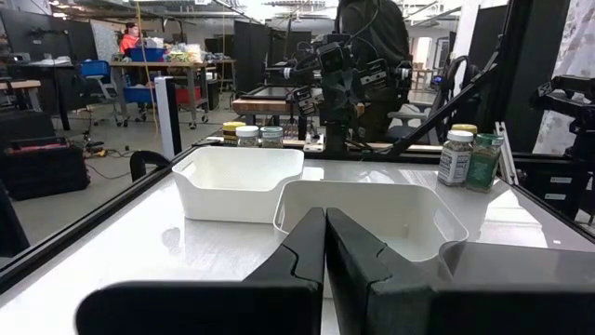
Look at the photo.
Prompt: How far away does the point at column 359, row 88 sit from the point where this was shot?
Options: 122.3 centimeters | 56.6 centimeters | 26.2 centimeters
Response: 56.6 centimeters

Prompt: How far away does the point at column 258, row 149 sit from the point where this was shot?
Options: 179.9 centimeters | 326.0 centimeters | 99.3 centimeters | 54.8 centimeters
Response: 54.8 centimeters

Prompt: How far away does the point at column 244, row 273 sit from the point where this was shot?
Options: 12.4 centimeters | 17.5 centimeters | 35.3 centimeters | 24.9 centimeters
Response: 35.3 centimeters

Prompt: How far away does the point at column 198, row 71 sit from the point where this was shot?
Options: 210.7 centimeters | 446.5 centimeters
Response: 446.5 centimeters

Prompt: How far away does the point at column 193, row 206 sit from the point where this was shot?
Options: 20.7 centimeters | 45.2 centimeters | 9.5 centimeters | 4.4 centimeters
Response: 45.2 centimeters

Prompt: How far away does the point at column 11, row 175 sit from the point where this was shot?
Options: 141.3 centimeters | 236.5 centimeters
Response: 236.5 centimeters

